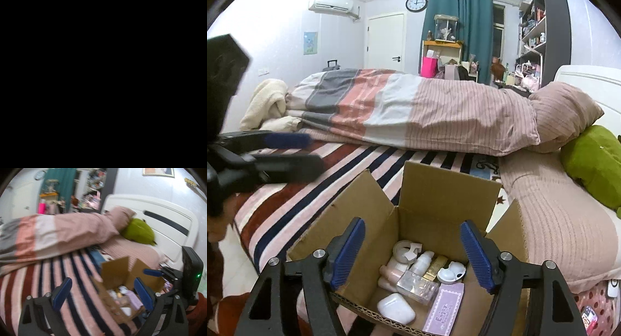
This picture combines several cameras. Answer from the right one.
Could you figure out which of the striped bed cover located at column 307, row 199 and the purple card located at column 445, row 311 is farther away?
The striped bed cover.

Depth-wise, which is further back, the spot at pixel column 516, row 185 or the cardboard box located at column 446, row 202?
The spot at pixel column 516, row 185.

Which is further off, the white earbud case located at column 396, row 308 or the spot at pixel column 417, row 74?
The spot at pixel column 417, row 74.

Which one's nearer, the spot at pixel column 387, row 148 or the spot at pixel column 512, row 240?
The spot at pixel column 512, row 240.

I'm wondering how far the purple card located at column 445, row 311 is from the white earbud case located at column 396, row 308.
About 68 mm.

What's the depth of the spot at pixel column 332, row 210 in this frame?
About 153 mm.

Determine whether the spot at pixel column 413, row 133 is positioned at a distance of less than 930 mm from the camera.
Yes.

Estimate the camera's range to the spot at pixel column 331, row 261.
About 65 mm.

